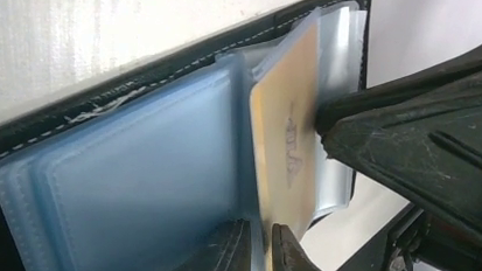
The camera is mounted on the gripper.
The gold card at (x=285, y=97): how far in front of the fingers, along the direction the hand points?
Around 27 mm forward.
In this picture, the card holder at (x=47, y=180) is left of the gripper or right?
Should be left.
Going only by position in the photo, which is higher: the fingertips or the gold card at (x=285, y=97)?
In the photo, the gold card at (x=285, y=97) appears higher than the fingertips.
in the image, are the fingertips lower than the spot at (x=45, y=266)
No.
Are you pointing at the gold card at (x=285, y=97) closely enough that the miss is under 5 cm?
Yes.
